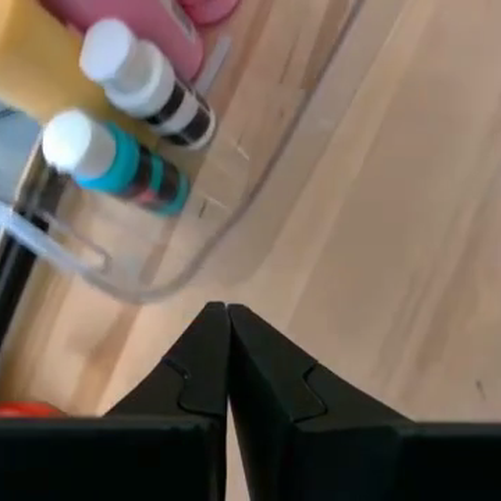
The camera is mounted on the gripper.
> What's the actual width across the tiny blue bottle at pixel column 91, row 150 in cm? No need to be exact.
3
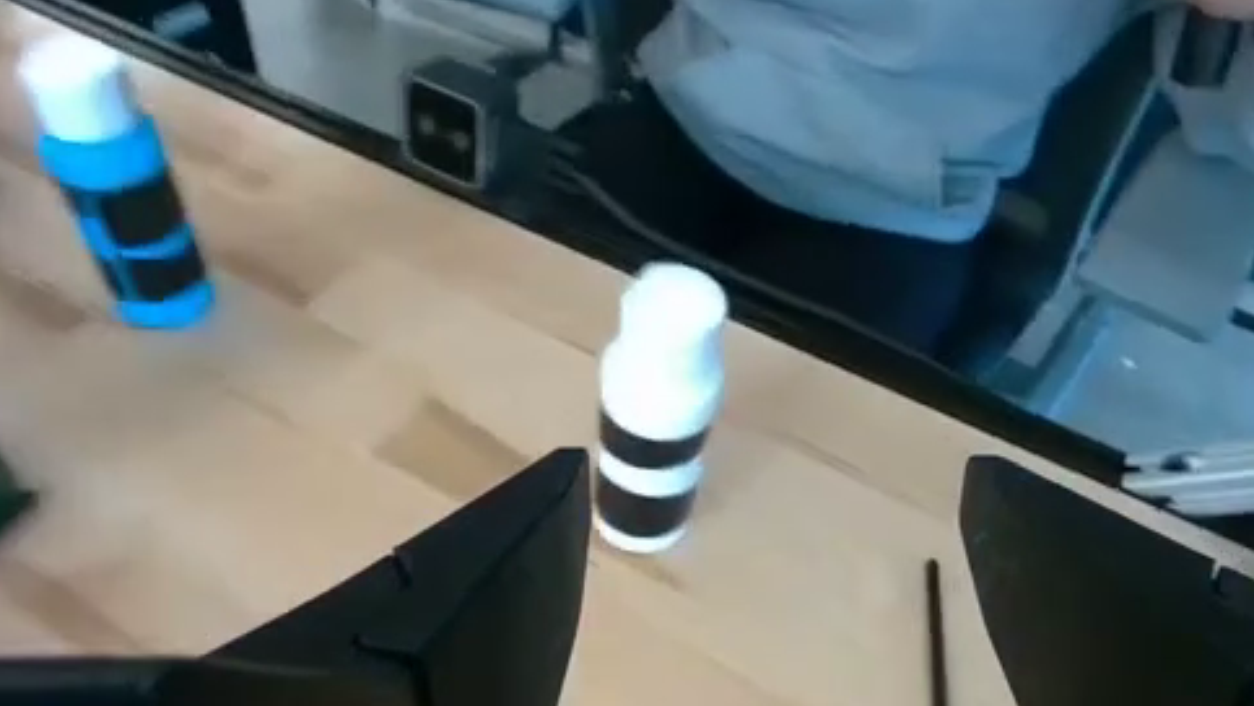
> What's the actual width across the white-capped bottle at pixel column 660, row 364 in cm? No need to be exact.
3
